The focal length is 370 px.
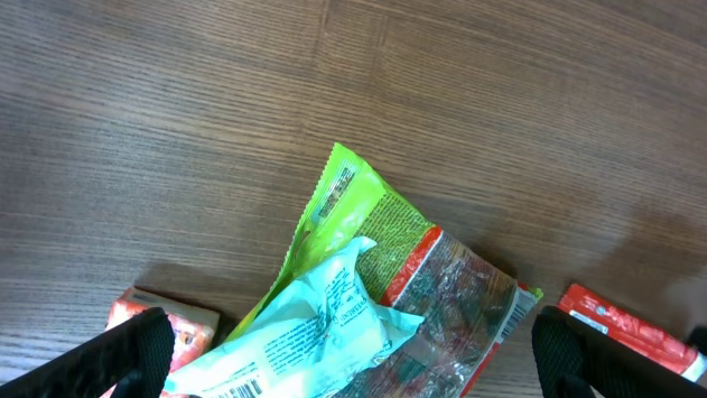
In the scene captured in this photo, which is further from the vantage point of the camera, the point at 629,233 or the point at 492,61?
the point at 629,233

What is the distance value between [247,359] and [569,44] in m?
0.282

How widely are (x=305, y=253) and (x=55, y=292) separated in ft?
0.449

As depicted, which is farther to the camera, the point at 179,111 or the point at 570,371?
the point at 179,111

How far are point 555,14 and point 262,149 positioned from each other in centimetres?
21.5

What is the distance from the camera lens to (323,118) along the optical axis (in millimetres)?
218

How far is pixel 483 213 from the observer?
248 millimetres

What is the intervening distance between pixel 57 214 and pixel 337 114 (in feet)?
0.533

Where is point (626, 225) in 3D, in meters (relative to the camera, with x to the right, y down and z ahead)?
(0.210, 0.021, 0.276)

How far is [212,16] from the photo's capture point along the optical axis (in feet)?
0.654

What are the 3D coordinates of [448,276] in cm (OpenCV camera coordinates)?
(5.8, 4.7, 22.1)

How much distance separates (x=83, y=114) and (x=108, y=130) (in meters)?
0.014

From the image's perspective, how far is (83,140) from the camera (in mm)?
192

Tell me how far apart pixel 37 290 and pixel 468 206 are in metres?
0.257

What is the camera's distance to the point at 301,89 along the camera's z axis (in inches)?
8.41

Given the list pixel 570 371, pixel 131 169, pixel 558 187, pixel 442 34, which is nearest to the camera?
pixel 570 371

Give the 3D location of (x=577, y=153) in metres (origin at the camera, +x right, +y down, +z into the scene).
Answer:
(0.161, -0.033, 0.259)

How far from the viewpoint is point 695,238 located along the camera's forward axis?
0.293m

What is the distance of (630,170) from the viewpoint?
0.271 meters

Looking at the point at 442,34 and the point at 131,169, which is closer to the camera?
the point at 131,169

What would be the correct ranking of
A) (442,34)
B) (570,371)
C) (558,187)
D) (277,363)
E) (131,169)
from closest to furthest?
(570,371) < (277,363) < (131,169) < (442,34) < (558,187)

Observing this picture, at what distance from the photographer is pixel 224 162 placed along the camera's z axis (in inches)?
8.21

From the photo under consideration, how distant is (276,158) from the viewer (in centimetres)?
21.5
